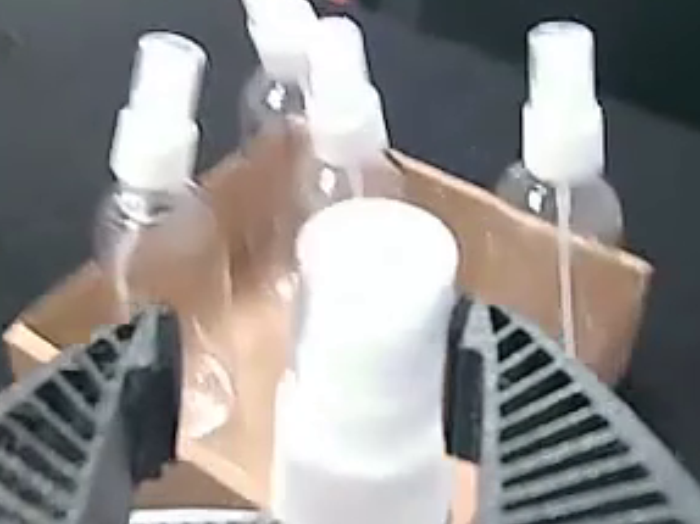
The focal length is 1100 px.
Prompt: how far away is the point at (118, 8) from the camera in this shot
Response: 546 millimetres

Prompt: Find the distance between the point at (98, 93) and the camera.
Response: 498 millimetres

Prompt: If I drew a straight line from the point at (428, 159) to the point at (118, 8), how long would it be?
Response: 190 millimetres

Prompt: The point at (98, 93) is how far from the point at (328, 74)?
Response: 212 millimetres

Prompt: What is the depth value of the point at (418, 127)?
Response: 483 millimetres

Prompt: Would you say the point at (79, 169) is behind the point at (328, 74), depth-wise, from the camera's view?
Response: yes

Prompt: The point at (428, 159) is how far from the camera?
Response: 468 millimetres

Prompt: Camera-to-point at (47, 125) range?
Response: 482 millimetres

